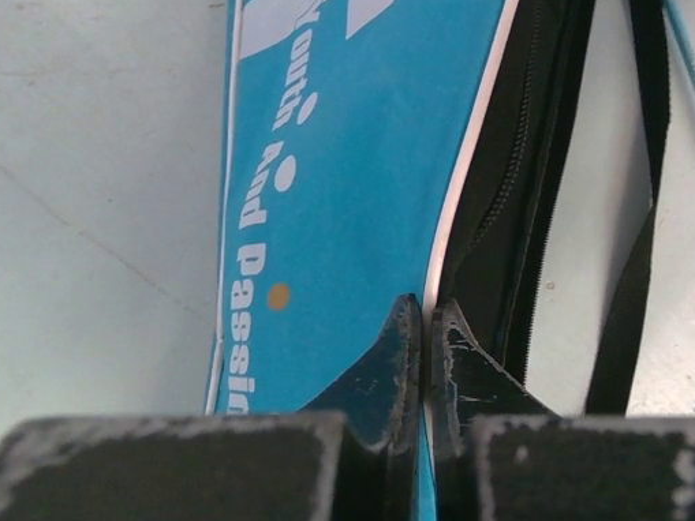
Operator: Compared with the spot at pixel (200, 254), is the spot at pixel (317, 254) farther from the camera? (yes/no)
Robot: No.
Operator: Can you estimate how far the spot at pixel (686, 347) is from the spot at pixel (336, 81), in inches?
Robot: About 8.9 inches apart.
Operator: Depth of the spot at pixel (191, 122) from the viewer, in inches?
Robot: It's roughly 11.0 inches from the lens.
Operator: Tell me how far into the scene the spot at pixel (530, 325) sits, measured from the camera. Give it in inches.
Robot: The camera is 10.9 inches from the spot at pixel (530, 325).
